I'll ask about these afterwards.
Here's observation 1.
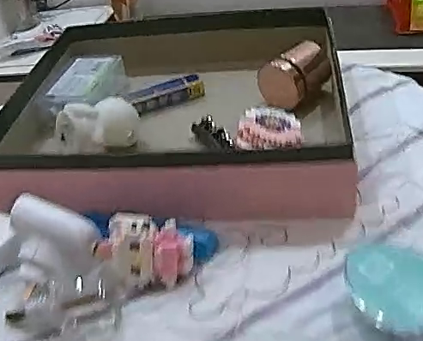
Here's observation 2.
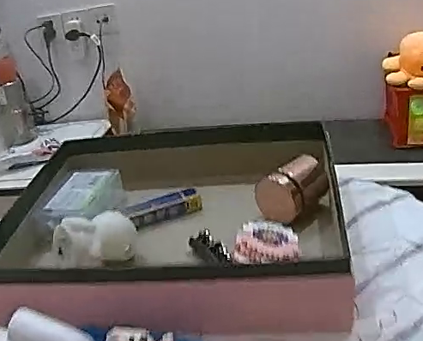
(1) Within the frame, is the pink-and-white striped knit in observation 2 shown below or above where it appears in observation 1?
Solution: below
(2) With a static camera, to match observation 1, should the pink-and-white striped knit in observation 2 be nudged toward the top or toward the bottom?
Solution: toward the top
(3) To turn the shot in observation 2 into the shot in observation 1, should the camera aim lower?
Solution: yes
